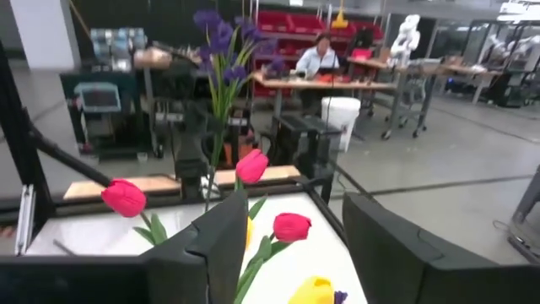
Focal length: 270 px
Prompt: Horizontally in the image, is the pink-red tulip located at (122, 195) on the left or the right of the yellow tulip located at (314, 292)?
Response: left

Prompt: The gripper should back off from the pink tulip located at (251, 165); which way should it move sideways?
Response: right

Prompt: Imagine the robot picked up the yellow tulip located at (314, 292) and placed it at the pink-red tulip located at (122, 195). Would it have moved the object closer to the camera or farther from the camera?
Response: farther

Prompt: From the camera's point of view, does the yellow tulip located at (314, 292) need to move closer or farther to get to the pink tulip located at (251, 165)?
Response: farther

Prompt: Please state whether the yellow tulip located at (314, 292) is down or up from the pink-red tulip located at (122, 195) in the image frame.
Response: down

